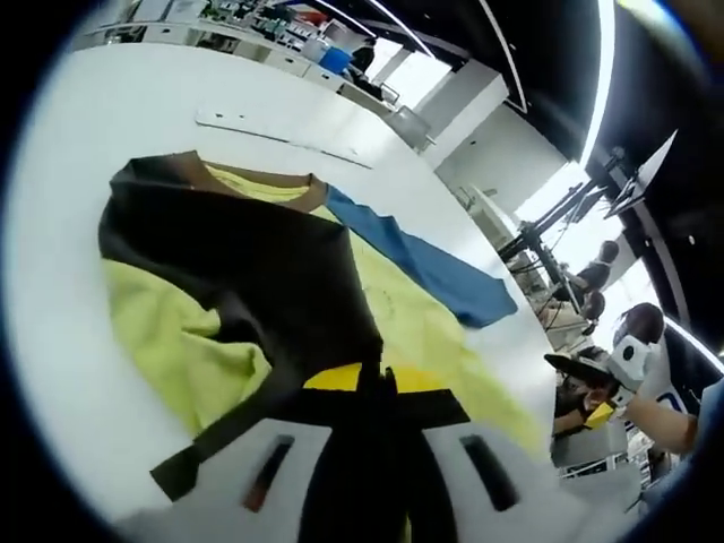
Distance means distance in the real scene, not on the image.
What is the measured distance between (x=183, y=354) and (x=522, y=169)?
498.1cm

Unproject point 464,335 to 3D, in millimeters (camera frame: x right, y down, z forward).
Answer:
(100, 76, 240)

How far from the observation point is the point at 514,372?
0.277 m

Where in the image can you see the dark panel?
(266, 272)

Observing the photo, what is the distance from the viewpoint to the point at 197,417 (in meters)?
0.064

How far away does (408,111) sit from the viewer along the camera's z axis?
2.309 metres

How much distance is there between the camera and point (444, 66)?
3564mm

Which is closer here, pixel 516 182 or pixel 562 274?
pixel 562 274

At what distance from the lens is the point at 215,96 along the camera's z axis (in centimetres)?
22.6

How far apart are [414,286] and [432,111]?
4213 mm

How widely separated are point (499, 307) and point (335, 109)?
2.000 ft

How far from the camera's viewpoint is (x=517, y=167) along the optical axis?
12.081ft

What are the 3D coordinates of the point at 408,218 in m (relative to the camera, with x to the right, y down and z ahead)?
(0.053, -0.070, 0.346)

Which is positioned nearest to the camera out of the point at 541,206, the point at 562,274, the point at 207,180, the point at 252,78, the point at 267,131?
the point at 207,180

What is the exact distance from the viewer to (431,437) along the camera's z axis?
5.7cm

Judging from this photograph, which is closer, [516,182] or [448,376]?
[448,376]

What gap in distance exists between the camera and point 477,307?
1.000 ft

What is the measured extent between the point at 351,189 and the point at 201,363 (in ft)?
0.841
